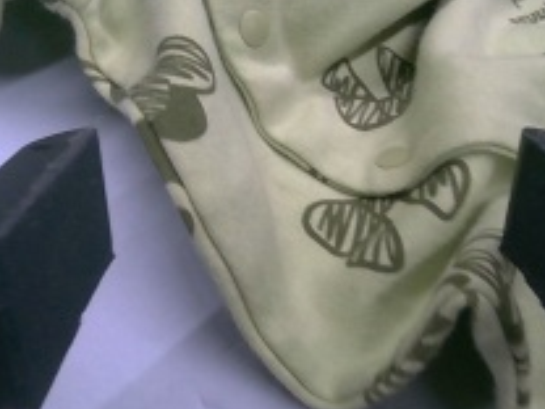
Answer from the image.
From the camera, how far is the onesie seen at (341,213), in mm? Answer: 145 mm.
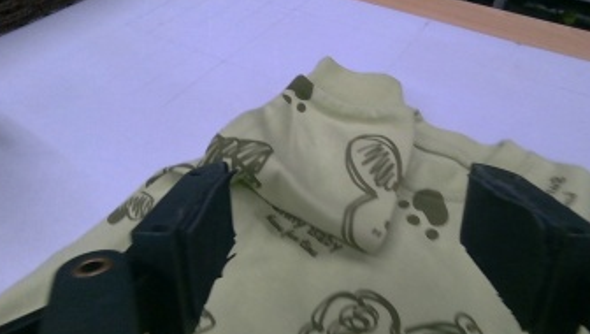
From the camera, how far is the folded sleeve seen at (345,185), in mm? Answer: 198 mm.
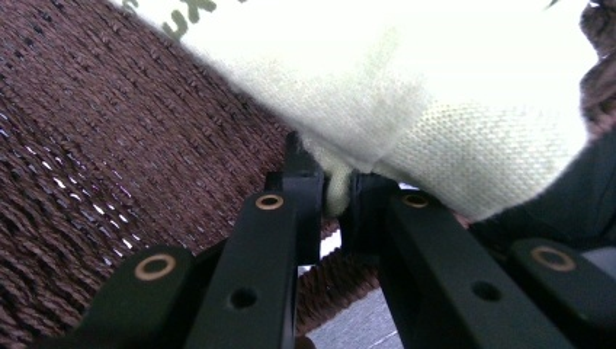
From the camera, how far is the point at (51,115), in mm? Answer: 205 mm.
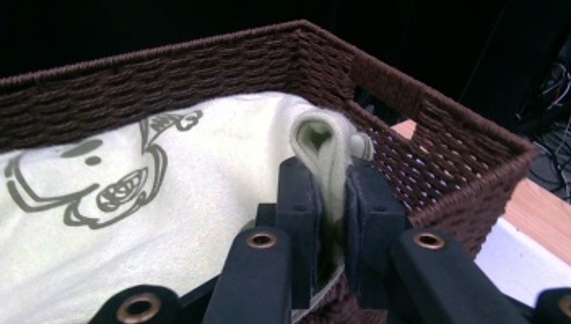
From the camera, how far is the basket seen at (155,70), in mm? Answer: 320 mm.
